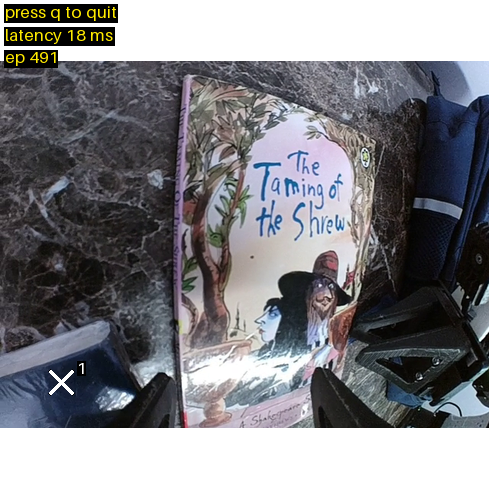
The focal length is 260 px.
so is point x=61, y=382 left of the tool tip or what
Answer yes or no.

Yes

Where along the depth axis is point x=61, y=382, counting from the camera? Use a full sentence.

Point x=61, y=382 is at a depth of 65 mm.

